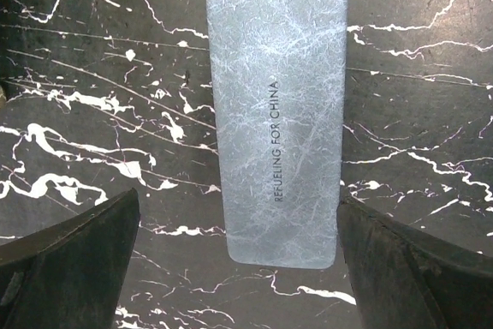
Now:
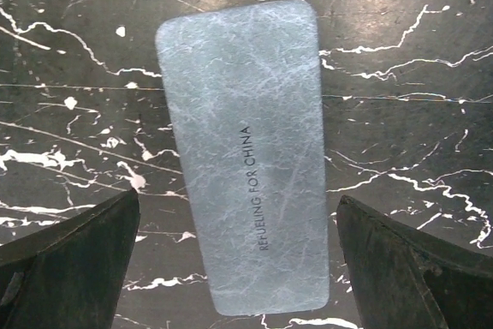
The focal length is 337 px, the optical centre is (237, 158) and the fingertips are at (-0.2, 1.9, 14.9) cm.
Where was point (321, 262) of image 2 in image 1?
[330, 221]
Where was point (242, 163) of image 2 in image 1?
[267, 115]
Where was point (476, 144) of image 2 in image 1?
out of view
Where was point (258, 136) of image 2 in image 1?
[284, 91]
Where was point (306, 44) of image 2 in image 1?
[336, 9]
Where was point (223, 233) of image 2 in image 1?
[244, 180]
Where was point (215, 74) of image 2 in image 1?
[253, 31]
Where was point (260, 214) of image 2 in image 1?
[279, 166]
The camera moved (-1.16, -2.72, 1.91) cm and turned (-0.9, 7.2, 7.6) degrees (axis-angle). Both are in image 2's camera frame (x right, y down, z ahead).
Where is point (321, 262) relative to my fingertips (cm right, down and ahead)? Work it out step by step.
Same point in image 1: (330, 221)
Lens distortion: small
Without the rotation = (330, 221) rotated by (0.9, -7.2, -7.6) degrees = (293, 204)
Disparity in y = 204 - 262 = -58 px
Pixels from centre = 204 - 158 = 46 px
Depth = (focal length * move down - pixels from centre * move ahead) / disparity = (337 * (-2.72) - 46 * 1.91) / (-58) = (-916.64 - 87.86) / (-58) = -1004.5 / (-58) = 17.3 cm
Right of the camera = (x - centre x) * depth / focal length = (321 - 237) * 17.3 / 337 = 4.3 cm
Down from the camera = (y - centre y) * depth / focal length = (262 - 158) * 17.3 / 337 = 5.3 cm
Offset = (right, down, depth) - fingertips = (4.3, 5.3, 17.3) - (-0.2, 1.9, 14.9) = (4.5, 3.4, 2.4) cm
Between the fingers? no
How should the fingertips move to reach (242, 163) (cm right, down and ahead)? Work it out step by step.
Same point in image 1: (267, 115)
Lens distortion: small
Without the rotation = (267, 115) rotated by (0.9, -7.2, -7.6) degrees = (218, 109)
Disparity in y = 109 - 163 = -54 px
Pixels from centre = 109 - 158 = -49 px
Depth = (focal length * move down - pixels from centre * move ahead) / disparity = (337 * (-2.72) - (-49) * 1.91) / (-54) = (-916.64 - (-93.59)) / (-54) = -823.05 / (-54) = 15.2 cm
Right of the camera = (x - centre x) * depth / focal length = (242 - 237) * 15.2 / 337 = 0.2 cm
Down from the camera = (y - centre y) * depth / focal length = (163 - 158) * 15.2 / 337 = 0.2 cm
Offset = (right, down, depth) - fingertips = (0.2, 0.2, 15.2) - (-0.2, 1.9, 14.9) = (0.4, -1.7, 0.3) cm
Between the fingers? maybe
